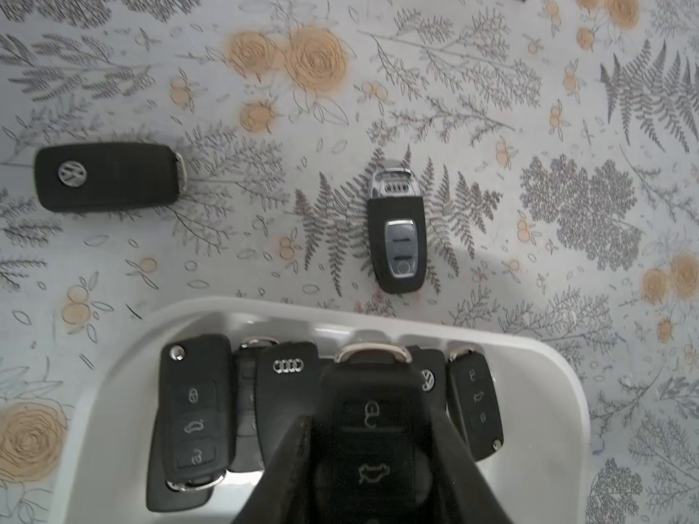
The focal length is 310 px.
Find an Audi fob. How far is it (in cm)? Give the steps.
Location: (396, 240)
Opposite edges: (368, 228), (425, 225)
Size in pixels = sqrt((425 - 368)**2 + (228 - 225)**2) = 57 px
Real size ~ 3.9 cm
Depth = focal length * real size / size in pixels = 310 * 3.9 / 57 = 21.2 cm
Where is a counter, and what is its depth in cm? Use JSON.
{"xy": [587, 117], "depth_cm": 26.9}
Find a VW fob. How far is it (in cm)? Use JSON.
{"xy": [107, 176], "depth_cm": 16.5}
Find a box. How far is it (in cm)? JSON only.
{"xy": [559, 388], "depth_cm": 18.4}
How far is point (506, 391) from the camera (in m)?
0.235
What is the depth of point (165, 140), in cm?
18.7
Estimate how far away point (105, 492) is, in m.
0.135
